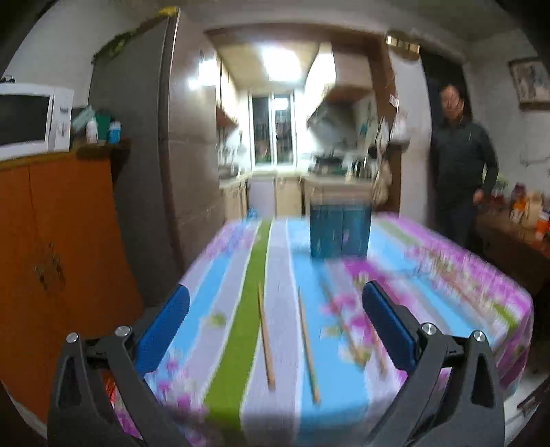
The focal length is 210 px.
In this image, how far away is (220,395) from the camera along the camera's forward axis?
17.7 cm

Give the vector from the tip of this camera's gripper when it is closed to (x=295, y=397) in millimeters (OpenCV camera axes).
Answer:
(22, 152, 46)

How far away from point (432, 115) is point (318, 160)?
140.7 cm

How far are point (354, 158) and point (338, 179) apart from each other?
0.571m

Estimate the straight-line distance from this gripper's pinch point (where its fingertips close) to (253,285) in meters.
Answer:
0.301

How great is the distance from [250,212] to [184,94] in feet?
7.311

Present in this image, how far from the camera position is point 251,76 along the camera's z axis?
2543 millimetres

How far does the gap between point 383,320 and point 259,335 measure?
0.242 metres

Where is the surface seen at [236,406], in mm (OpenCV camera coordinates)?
(-43, 194, 164)

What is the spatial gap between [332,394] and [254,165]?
3.639m

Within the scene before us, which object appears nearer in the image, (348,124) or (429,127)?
(429,127)

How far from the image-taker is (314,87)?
2.214 m

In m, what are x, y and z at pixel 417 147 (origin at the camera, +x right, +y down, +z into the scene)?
(1.117, -0.634, 1.301)

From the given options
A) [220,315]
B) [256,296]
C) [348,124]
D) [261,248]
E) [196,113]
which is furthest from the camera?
[348,124]

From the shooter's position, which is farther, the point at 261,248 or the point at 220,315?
the point at 261,248

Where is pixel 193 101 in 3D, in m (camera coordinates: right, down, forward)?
(-0.402, -0.612, 0.838)

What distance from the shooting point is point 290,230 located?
75.6 cm

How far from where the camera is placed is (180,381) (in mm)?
190

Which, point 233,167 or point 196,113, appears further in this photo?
point 233,167

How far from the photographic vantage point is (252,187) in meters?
3.106

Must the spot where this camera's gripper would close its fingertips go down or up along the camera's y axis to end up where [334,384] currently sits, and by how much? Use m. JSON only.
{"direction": "down", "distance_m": 0.146}

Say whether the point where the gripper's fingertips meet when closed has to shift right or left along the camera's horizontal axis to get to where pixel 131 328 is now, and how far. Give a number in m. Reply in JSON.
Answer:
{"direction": "left", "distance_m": 0.056}

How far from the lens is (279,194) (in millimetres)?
3112

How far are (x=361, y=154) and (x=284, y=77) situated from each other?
179.9 centimetres

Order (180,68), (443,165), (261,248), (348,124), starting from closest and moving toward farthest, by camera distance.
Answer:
(261,248), (180,68), (443,165), (348,124)

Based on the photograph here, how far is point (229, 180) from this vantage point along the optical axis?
2606mm

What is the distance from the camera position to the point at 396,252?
0.512 m
